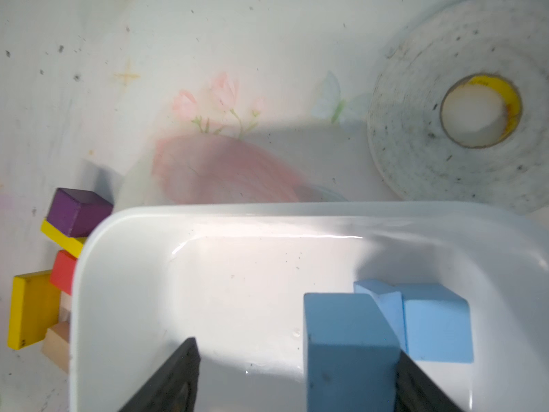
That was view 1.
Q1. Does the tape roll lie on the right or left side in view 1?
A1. right

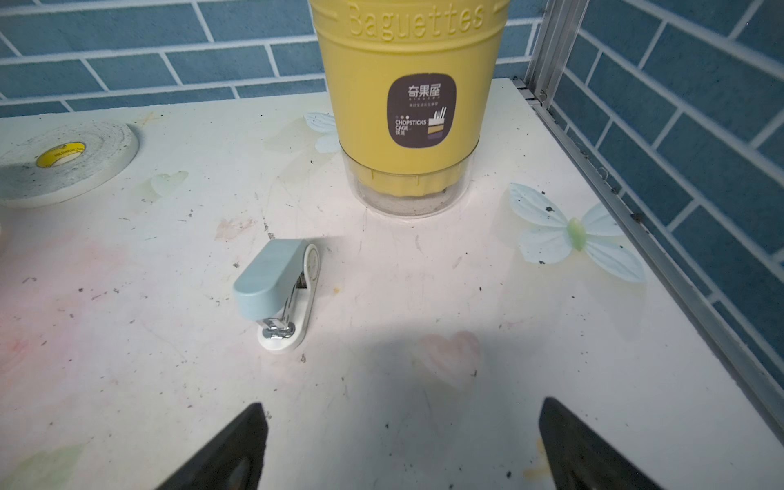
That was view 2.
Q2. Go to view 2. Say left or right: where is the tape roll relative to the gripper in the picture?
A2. left

